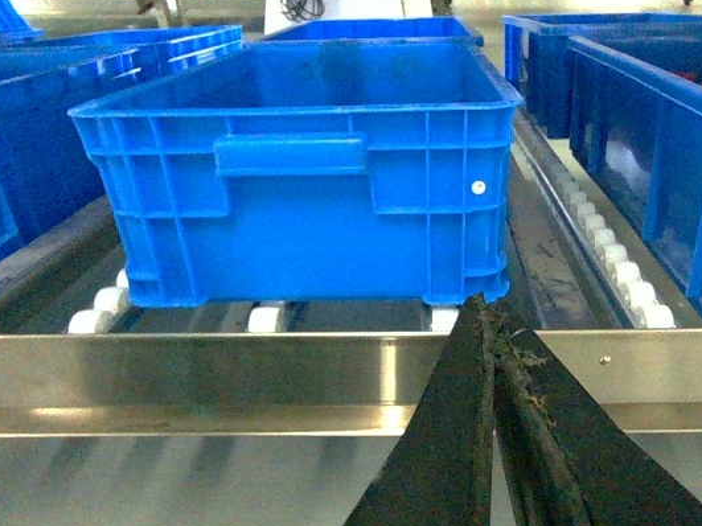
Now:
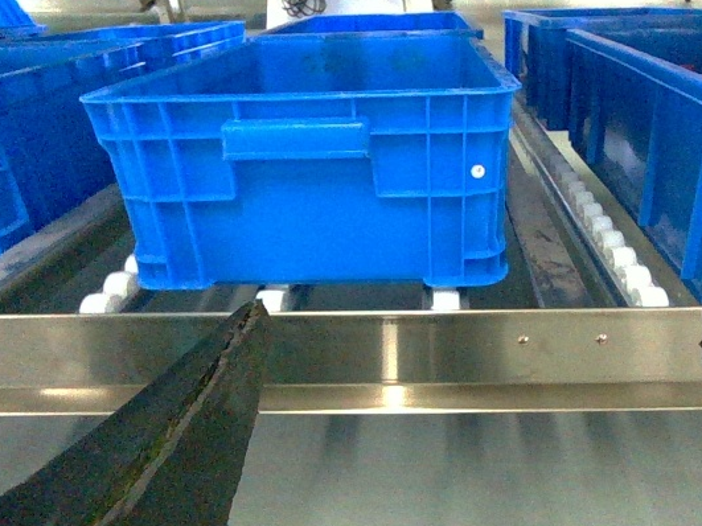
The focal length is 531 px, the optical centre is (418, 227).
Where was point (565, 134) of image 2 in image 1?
[566, 142]
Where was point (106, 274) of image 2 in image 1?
[97, 289]
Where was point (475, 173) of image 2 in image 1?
[475, 189]
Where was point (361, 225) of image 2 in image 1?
[358, 242]
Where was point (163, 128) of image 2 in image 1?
[154, 143]
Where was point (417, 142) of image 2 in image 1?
[415, 157]
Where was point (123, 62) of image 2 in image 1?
[118, 69]
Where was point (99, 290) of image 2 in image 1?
[90, 306]
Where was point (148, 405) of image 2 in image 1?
on the gripper
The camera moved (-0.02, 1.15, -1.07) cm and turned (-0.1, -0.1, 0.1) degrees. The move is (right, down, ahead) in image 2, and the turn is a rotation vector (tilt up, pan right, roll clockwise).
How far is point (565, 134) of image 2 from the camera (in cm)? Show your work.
Same point in image 1: (566, 142)
Lens distortion: small
Without the rotation = (566, 142) rotated by (0.1, 0.1, -0.1) degrees = (567, 141)
Shift in y = 141 − 134 = 7 px, too small to triangulate
Depth by eye ≈ 87.8 cm
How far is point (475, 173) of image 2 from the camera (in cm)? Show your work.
Same point in image 1: (475, 189)
Lens distortion: small
Without the rotation = (475, 189) rotated by (0.1, 0.1, -0.1) degrees = (476, 188)
Shift in y = 188 − 173 = 15 px
Pixels from centre = 188 − 227 = -39 px
Depth = (focal length × move down − pixels from centre × move ahead) ÷ shift = (531 × 1.15 − (-39) × (-1.07)) ÷ 15 = (610.65 − 41.73) ÷ 15 = 568.92 ÷ 15 = 37.9 cm
